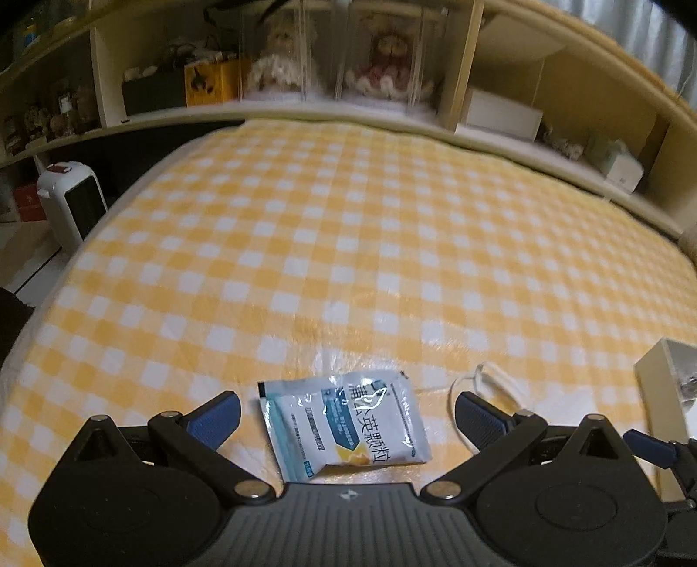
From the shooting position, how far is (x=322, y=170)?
1.163ft

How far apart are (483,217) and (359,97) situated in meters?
0.34

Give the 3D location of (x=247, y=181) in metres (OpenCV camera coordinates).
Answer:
(-0.112, -0.151, 0.325)

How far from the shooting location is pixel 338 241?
11.08 inches

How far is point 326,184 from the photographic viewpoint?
337mm

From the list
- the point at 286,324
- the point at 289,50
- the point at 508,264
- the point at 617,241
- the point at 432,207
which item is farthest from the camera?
the point at 289,50

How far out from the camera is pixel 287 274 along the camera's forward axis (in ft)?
0.82

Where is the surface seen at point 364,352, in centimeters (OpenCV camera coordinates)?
(1.1, 2.4, 22.0)

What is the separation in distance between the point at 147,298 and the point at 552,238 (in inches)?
17.34

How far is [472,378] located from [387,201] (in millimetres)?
208

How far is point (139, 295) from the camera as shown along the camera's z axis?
21.4 cm

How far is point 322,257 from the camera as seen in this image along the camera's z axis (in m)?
0.27

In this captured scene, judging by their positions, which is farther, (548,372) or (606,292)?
(606,292)

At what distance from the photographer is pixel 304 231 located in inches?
11.19

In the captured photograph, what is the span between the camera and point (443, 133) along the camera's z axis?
1.491 feet

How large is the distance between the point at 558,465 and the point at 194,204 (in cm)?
34.2

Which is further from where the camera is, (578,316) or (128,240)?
(578,316)

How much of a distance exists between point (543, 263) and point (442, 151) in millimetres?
243

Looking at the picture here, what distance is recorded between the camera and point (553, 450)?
0.08 metres

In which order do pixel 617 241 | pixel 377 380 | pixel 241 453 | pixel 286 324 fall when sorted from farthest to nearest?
pixel 617 241 → pixel 286 324 → pixel 377 380 → pixel 241 453

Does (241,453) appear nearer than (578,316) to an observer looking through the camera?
Yes

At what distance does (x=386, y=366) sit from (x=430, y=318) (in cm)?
5.8

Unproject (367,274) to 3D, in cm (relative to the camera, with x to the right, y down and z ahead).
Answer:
(1.5, -3.5, 26.3)
